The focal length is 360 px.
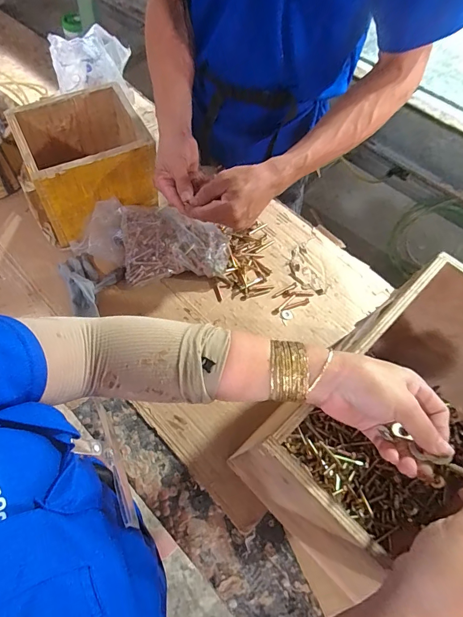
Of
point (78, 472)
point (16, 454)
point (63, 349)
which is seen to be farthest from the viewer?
point (63, 349)

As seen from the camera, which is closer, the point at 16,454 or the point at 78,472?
the point at 16,454

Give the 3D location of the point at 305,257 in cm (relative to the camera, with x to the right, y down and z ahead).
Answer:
(13.5, -9.6, 74.5)

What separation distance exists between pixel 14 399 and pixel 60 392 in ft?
0.176

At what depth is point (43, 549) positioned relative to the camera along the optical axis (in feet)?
0.577

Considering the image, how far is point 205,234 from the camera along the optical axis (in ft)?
2.153

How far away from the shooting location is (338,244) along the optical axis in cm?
78.7

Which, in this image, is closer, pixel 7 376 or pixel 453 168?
pixel 7 376

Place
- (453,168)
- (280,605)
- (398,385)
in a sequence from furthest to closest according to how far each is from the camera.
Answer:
(453,168) > (280,605) > (398,385)

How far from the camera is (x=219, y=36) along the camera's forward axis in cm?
61.4

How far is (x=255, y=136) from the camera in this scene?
73.7 centimetres

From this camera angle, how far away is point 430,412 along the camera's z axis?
33.6 centimetres

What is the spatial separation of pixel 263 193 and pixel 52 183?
1.079 feet

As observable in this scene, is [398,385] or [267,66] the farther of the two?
[267,66]

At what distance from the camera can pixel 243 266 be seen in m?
0.698

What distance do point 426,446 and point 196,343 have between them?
0.205 m

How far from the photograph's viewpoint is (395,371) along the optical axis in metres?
0.322

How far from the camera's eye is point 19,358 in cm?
22.3

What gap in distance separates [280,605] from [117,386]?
15.80 inches

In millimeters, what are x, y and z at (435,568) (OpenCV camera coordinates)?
(126, 167, 240)

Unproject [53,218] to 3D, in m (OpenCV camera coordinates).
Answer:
(-0.319, -0.158, 0.599)

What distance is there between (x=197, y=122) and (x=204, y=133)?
2.5cm

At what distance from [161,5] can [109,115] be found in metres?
0.190
